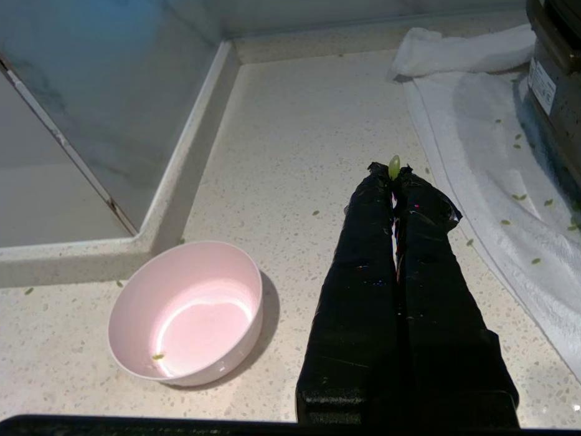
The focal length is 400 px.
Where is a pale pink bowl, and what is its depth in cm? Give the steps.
Pixel: (184, 322)
Endpoints: (185, 244), (185, 385)
Size in the image = 385 - 244 = 141 px
True size ≈ 11.7 cm
Depth = focal length · true size / size in the image = 400 · 11.7 / 141 = 33.2 cm
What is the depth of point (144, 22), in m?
0.394
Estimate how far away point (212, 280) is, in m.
0.361
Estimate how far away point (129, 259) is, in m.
0.364
